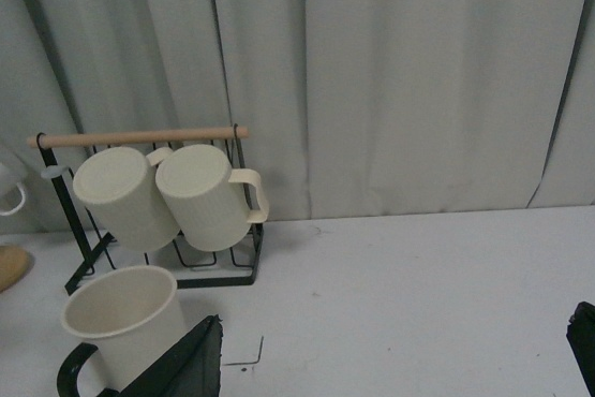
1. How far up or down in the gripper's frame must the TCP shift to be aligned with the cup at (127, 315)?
22.5 cm down
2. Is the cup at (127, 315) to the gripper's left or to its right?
left
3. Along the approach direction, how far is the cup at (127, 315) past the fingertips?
about 24.4 cm
